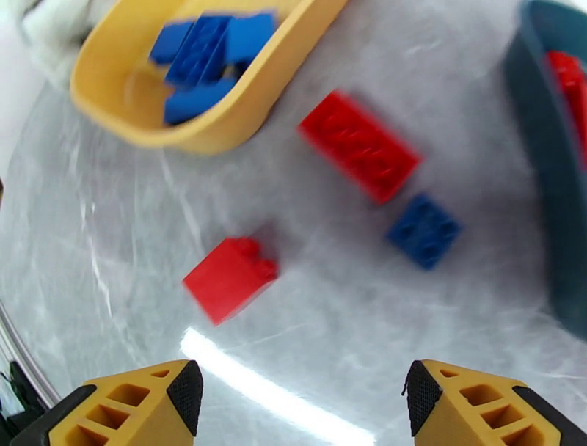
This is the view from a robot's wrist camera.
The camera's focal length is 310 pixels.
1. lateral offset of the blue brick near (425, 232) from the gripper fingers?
My estimate is 6.3 centimeters to the right.
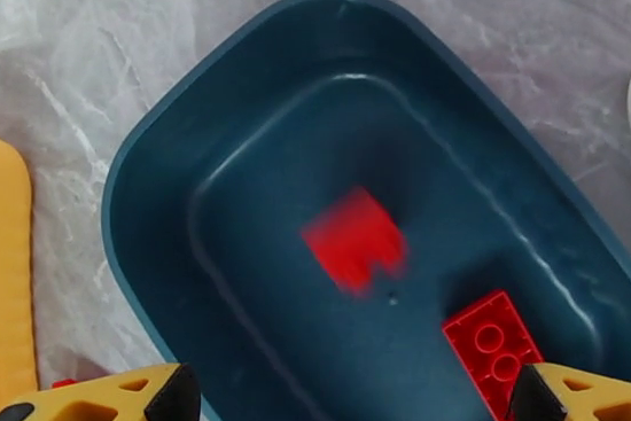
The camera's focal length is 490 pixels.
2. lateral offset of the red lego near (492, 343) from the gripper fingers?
My estimate is 6.0 centimeters to the right.
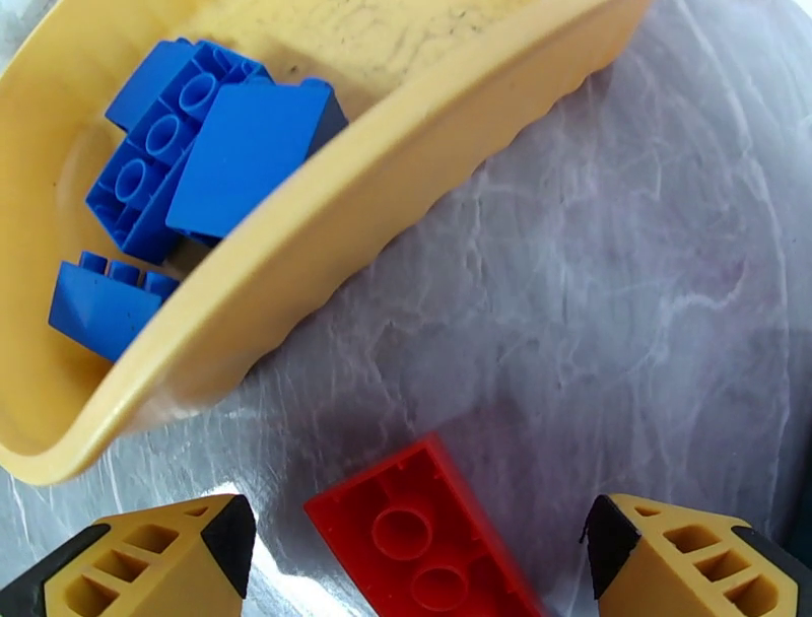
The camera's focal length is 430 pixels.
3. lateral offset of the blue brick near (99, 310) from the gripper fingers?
My estimate is 8.1 centimeters to the left.
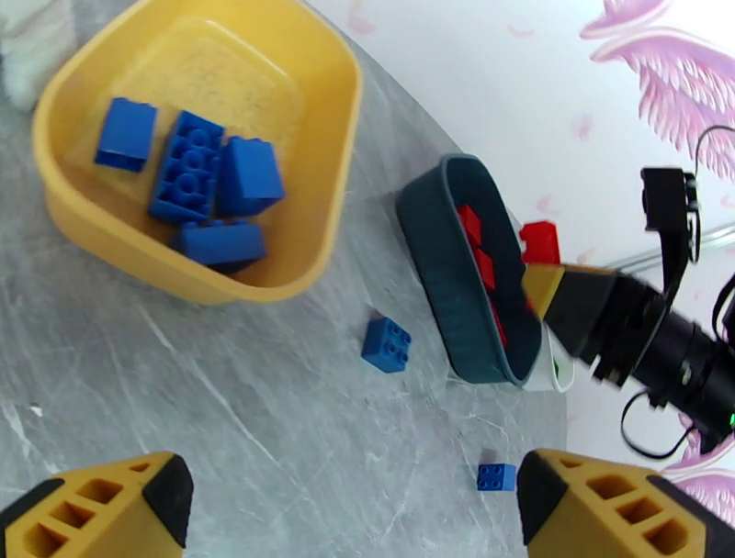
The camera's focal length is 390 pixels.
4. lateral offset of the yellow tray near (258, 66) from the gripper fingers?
My estimate is 8.3 centimeters to the left.
